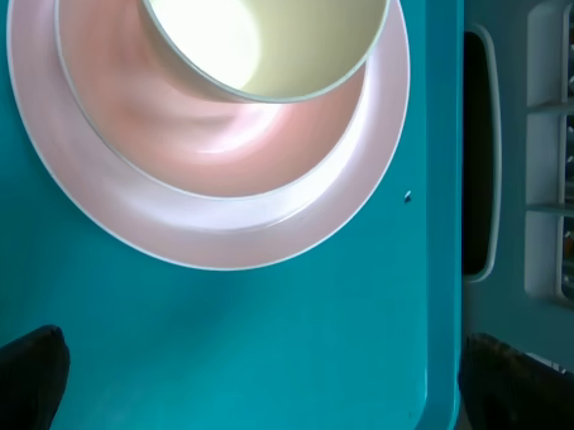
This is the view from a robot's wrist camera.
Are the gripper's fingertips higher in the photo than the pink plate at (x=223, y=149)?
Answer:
No
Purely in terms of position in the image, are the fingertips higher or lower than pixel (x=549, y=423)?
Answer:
Higher
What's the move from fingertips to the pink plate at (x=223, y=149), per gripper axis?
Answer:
Left by 2.0 cm; up by 0.7 cm; forward by 12.2 cm
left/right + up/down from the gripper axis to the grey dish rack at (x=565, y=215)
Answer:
Right by 15.8 cm; down by 2.7 cm
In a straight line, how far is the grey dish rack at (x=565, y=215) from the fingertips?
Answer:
Roughly 19.9 cm
